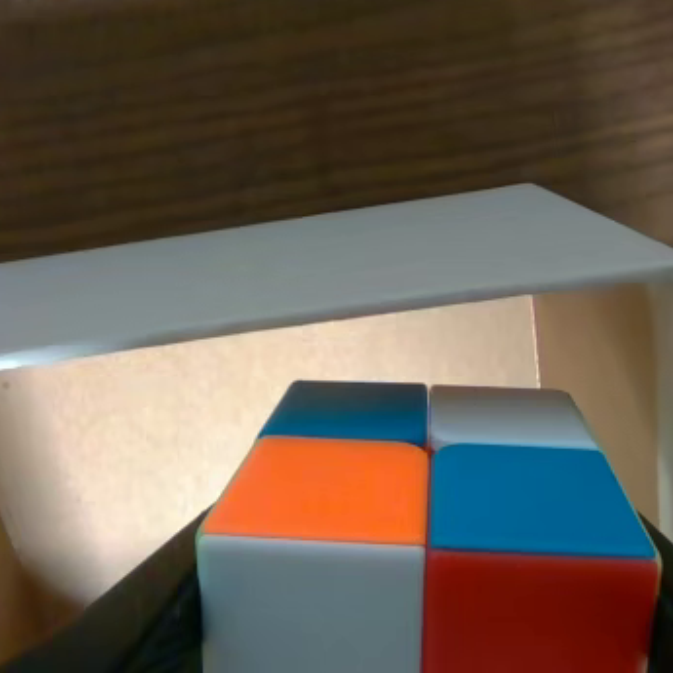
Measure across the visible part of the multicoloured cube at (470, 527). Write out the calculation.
Real size ~ 5.1 cm
Opposite edges: (201, 527), (642, 527)
Apparent size = 642 - 201 = 441 px
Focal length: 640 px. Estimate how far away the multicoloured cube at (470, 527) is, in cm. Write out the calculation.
Depth = focal length * real size / apparent size = 640 * 5.1 / 441 = 7.4 cm
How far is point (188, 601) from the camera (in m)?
0.074
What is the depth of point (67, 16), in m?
0.167
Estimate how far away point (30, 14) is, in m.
0.167
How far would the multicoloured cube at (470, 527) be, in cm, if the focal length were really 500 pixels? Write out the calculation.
Depth = focal length * real size / apparent size = 500 * 5.1 / 441 = 5.8 cm
